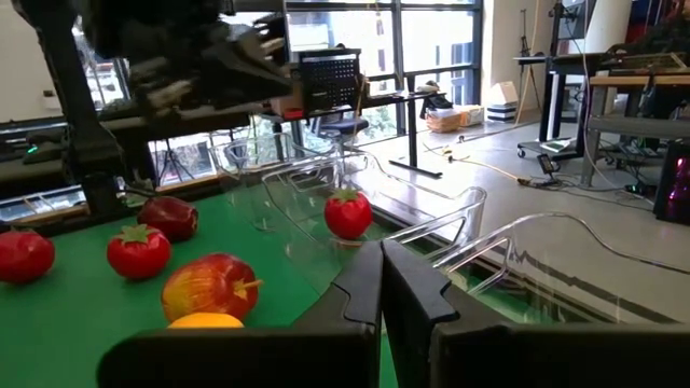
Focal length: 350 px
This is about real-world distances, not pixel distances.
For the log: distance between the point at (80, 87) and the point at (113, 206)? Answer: About 0.22 m.
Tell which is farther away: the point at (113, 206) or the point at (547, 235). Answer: The point at (547, 235) is farther.
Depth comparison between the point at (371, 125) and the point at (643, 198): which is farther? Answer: The point at (371, 125) is further.
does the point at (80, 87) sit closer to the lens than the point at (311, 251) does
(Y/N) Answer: N
